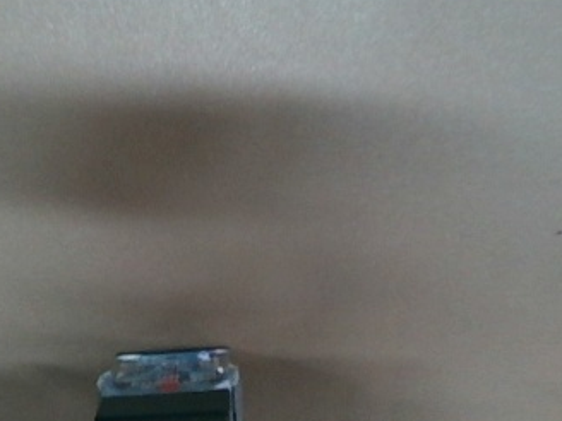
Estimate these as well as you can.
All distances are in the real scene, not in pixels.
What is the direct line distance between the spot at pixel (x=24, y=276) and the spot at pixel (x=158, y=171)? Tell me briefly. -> approx 4.7 cm
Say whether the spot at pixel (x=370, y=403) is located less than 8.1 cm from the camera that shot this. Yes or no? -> no
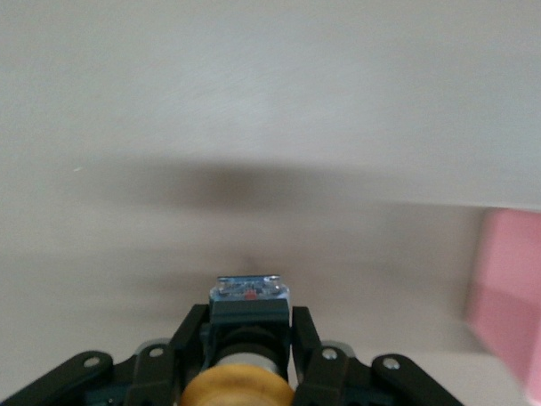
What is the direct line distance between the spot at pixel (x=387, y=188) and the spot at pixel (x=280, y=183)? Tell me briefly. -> approx 7.2 cm
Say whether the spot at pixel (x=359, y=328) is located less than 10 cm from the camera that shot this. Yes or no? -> no
